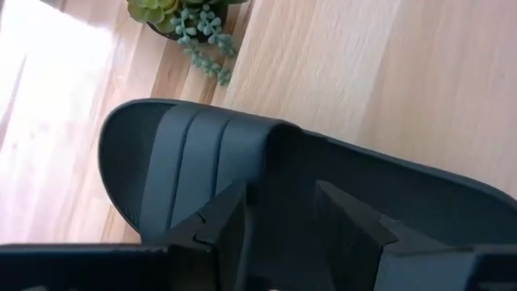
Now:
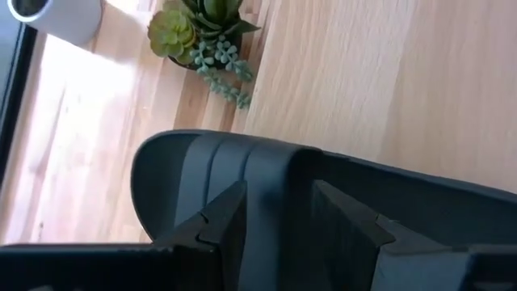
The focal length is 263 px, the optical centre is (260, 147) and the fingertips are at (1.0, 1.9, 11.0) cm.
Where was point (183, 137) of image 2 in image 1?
[158, 106]
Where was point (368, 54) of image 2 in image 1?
[355, 35]
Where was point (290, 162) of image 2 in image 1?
[268, 138]
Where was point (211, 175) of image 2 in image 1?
[185, 146]
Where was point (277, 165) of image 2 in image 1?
[255, 140]
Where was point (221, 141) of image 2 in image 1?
[198, 112]
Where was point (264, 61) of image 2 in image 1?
[248, 33]
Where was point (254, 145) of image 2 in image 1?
[231, 117]
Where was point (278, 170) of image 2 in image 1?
[256, 146]
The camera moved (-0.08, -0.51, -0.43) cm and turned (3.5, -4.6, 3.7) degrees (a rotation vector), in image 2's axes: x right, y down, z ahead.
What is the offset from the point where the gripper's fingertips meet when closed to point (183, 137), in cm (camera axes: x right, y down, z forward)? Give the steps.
Same point in image 1: (158, 106)
Lens distortion: small
Corrected for the turn = (158, 106) rotated by (-3.5, 4.6, -3.7) degrees = (180, 129)
Shift in y = 129 - 137 = -8 px, too small to triangulate
Depth ≈ 17.1 cm
Right of the camera = (x - centre x) * depth / focal length = (183 - 260) * 17.1 / 263 = -5.0 cm
Down from the camera = (y - centre y) * depth / focal length = (137 - 147) * 17.1 / 263 = -0.7 cm
From the fingertips = (right, down, depth) - fingertips = (-5.0, -0.7, 17.1) - (1.0, 1.9, 11.0) = (-6.0, -2.6, 6.1) cm
Between the fingers? no
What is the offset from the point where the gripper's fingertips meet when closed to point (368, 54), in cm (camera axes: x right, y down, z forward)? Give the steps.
Same point in image 1: (355, 35)
Lens distortion: small
Corrected for the turn = (355, 35) rotated by (-3.5, 4.6, -3.7) degrees = (370, 44)
Shift in y = 44 - 54 = -10 px
Pixels from centre = 44 - 147 = -103 px
Depth = (focal length * move down - pixels from centre * move ahead) / shift = (263 * (-0.51) - (-103) * (-0.43)) / (-10) = (-134.13 - 44.29) / (-10) = -178.42 / (-10) = 17.8 cm
Right of the camera = (x - centre x) * depth / focal length = (368 - 260) * 17.8 / 263 = 7.3 cm
Down from the camera = (y - centre y) * depth / focal length = (54 - 147) * 17.8 / 263 = -6.3 cm
From the fingertips = (right, down, depth) - fingertips = (7.3, -6.3, 17.8) - (1.0, 1.9, 11.0) = (6.3, -8.2, 6.8) cm
Between the fingers? no
